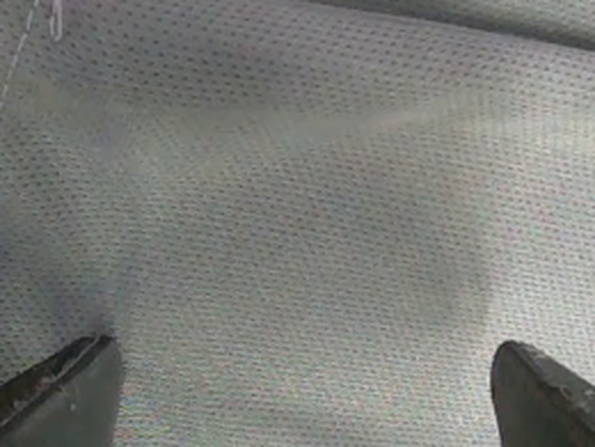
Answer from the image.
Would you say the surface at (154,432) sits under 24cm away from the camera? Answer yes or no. yes
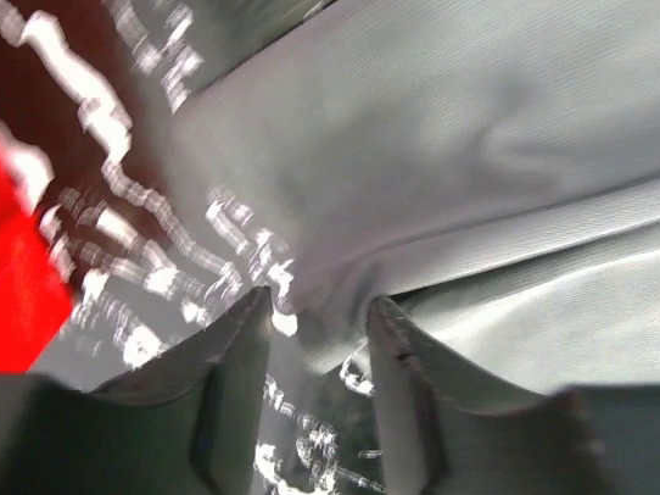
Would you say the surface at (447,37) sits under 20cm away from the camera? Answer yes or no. yes
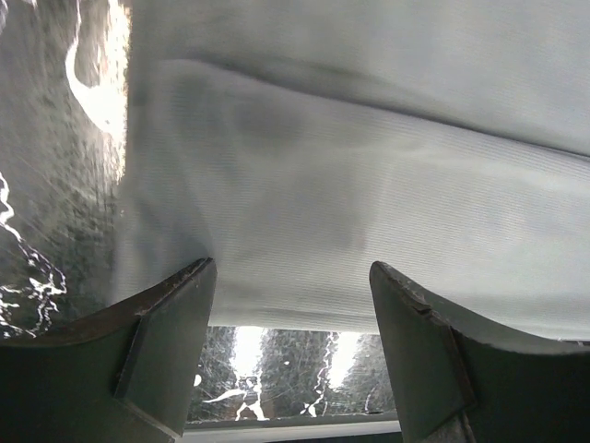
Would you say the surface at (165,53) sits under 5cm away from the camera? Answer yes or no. no
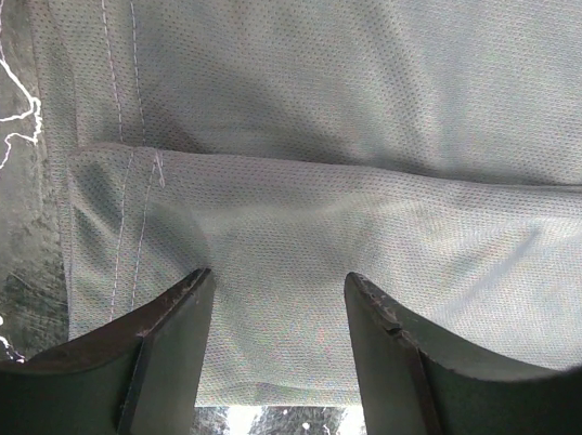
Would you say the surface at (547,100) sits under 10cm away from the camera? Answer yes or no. no
